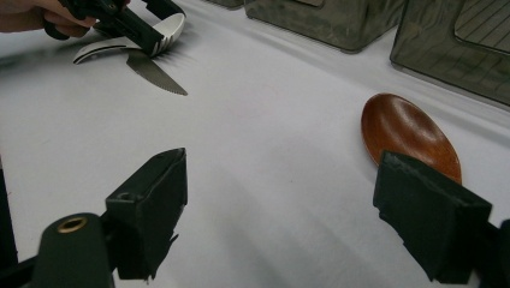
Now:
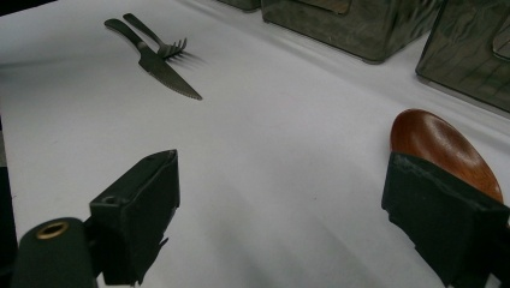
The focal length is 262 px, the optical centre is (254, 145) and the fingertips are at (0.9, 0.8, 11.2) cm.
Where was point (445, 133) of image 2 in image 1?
[412, 115]
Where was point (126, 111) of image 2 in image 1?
[115, 108]
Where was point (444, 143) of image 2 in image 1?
[412, 124]
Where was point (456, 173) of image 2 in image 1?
[423, 153]
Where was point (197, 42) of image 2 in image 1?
[184, 40]
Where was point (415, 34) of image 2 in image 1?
[391, 23]
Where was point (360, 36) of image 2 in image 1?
[337, 28]
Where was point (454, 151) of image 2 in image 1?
[420, 131]
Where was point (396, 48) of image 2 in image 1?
[372, 38]
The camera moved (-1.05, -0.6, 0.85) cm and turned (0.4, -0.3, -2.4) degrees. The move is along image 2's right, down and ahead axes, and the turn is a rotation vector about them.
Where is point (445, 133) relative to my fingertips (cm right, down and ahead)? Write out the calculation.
Match in image 1: (412, 115)
Lens distortion: small
Corrected for the turn = (412, 115) rotated by (-0.4, 0.3, 2.4) degrees = (415, 123)
Shift in x = 415 - 445 = -30 px
Pixels from centre = 415 - 254 = 161 px
Depth = (focal length × move right - pixels from centre × move ahead) / shift = (262 × (-1.05) - 161 × 0.85) / (-30) = (-275.1 - 136.85) / (-30) = -411.95 / (-30) = 13.7 cm
Right of the camera = (x - centre x) × depth / focal length = (445 - 254) × 13.7 / 262 = 10.0 cm
Down from the camera = (y - centre y) × depth / focal length = (133 - 145) × 13.7 / 262 = -0.6 cm
From the fingertips = (right, down, depth) - fingertips = (10.0, -0.6, 13.7) - (0.9, 0.8, 11.2) = (9.1, -1.4, 2.5) cm
If I closed now, would that point be between the fingertips? no
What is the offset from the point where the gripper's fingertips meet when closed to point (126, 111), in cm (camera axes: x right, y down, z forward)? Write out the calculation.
Match in image 1: (115, 108)
Lens distortion: small
Corrected for the turn = (115, 108) rotated by (-0.4, 0.3, 2.4) degrees = (119, 104)
Shift in x = 119 - 126 = -7 px, too small to triangulate
Estimated depth ≈ 20.9 cm
Right of the camera = (x - centre x) × depth / focal length = (126 - 254) × 20.9 / 262 = -10.2 cm
Down from the camera = (y - centre y) × depth / focal length = (111 - 145) × 20.9 / 262 = -2.7 cm
From the fingertips = (right, down, depth) - fingertips = (-10.2, -2.7, 20.9) - (0.9, 0.8, 11.2) = (-11.1, -3.5, 9.7) cm
If I closed now, would that point be between the fingertips? no
